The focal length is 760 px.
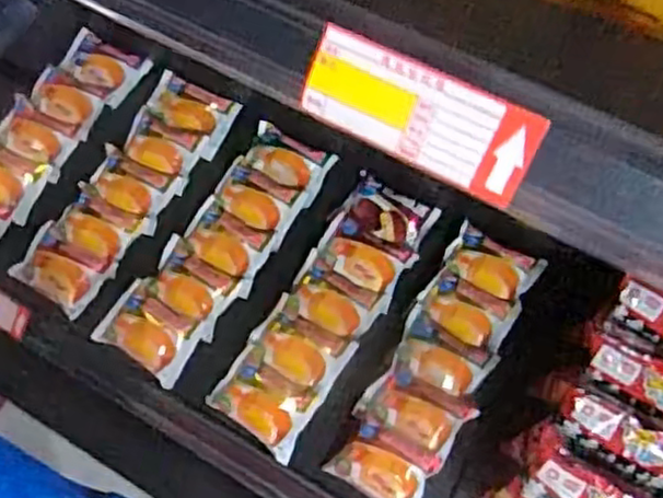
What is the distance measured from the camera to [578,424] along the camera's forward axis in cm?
70.2

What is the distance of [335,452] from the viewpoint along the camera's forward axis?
784 millimetres

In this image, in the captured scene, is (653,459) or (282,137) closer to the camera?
(653,459)

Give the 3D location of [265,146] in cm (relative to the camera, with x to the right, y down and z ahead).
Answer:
(-7.9, -12.2, 89.1)

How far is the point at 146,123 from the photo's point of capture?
89.3 cm

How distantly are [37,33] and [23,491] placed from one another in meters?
0.719

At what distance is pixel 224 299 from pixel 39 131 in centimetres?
30.2

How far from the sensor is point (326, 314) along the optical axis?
2.694 feet

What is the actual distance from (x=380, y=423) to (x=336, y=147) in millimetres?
325

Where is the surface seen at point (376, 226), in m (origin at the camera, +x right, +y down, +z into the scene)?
(0.051, -0.027, 0.869)

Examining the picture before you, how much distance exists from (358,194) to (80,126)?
1.112 feet

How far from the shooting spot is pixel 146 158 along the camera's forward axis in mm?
864

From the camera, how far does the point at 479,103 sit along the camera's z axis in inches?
11.29

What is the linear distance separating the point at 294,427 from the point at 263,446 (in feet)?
0.129

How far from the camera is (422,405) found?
2.588 ft

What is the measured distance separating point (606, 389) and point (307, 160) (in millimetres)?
400

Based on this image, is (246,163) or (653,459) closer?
(653,459)

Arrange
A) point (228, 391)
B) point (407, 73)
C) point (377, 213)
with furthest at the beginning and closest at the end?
point (377, 213) → point (228, 391) → point (407, 73)

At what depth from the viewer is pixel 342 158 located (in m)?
0.914

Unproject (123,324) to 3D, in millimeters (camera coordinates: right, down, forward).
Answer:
(-222, 80, 804)

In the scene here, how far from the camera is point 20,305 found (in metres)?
0.825

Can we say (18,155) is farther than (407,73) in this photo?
Yes

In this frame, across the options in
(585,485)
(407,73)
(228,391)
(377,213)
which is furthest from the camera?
(377,213)
